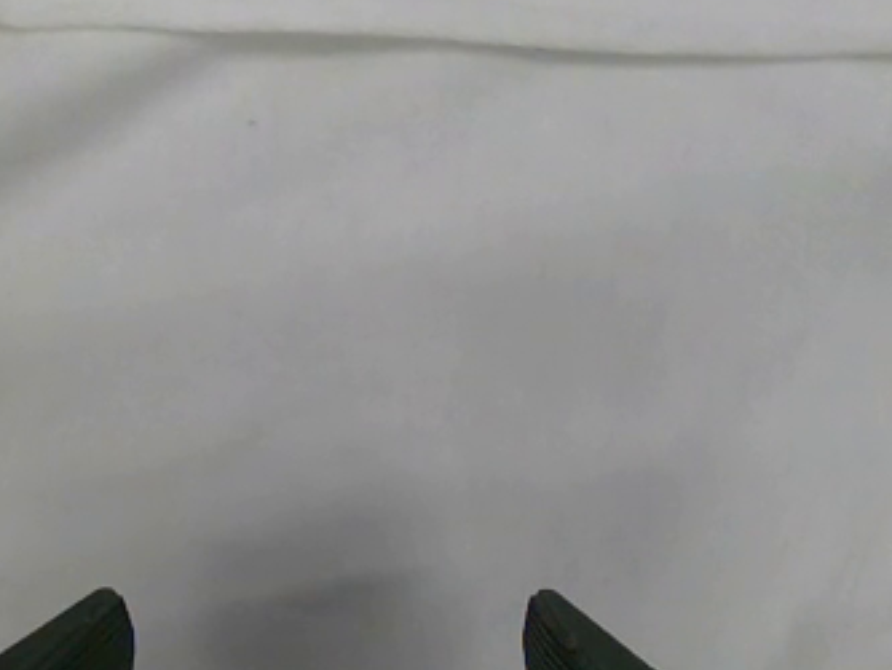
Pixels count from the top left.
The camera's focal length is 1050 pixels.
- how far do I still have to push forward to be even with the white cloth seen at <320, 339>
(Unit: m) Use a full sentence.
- The remaining forward travel before the fingers are even with the white cloth seen at <320, 339> is 0.05 m.
